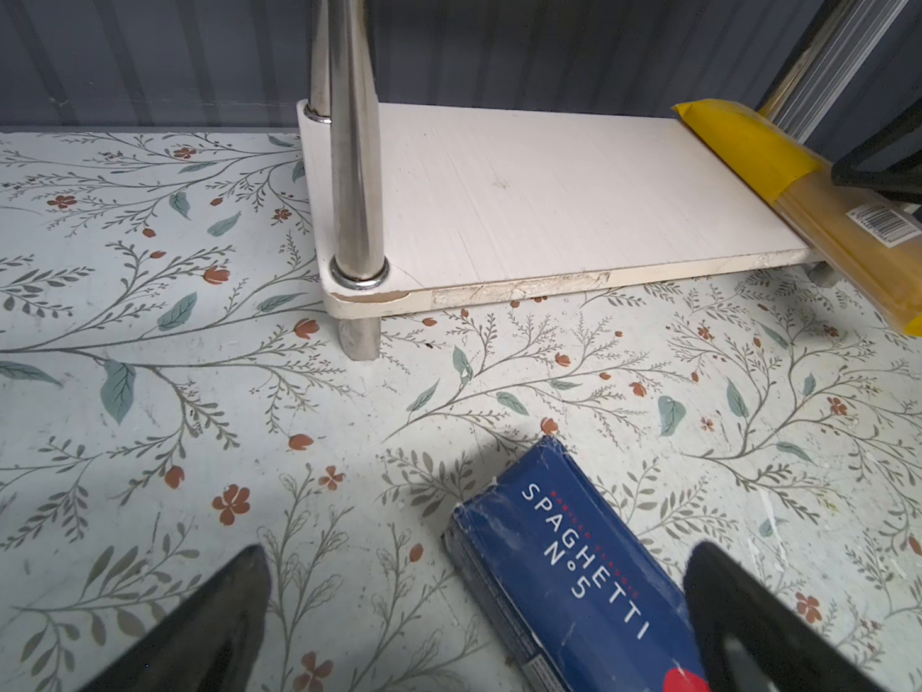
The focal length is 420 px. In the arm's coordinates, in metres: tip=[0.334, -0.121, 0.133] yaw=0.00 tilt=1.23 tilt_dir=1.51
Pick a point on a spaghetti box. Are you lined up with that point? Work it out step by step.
Spaghetti box: pixel (584, 606)
Spot straight below the gripper: (427, 659)
Offset right in the image ≈ 0.058 m
Offset up in the image ≈ 0.011 m
Image right, in the arm's axes = (cos(yaw), sin(yaw)) = (cos(0.00), sin(0.00)) = (1.000, 0.000)
Image up, in the arm's axes = (-sin(yaw), cos(yaw)) = (0.000, 1.000)
Move = offset right × image right + offset up × image up = 0.058 × (1.000, 0.000) + 0.011 × (0.000, 1.000) = (0.058, 0.011) m
Target = tip + move = (0.334, -0.121) + (0.058, 0.011) = (0.392, -0.110) m
Distance to move = √(0.058² + 0.011²) = 0.059 m
Lined up (within 0.02 m)? 0.059 ≥ 0.02, so no
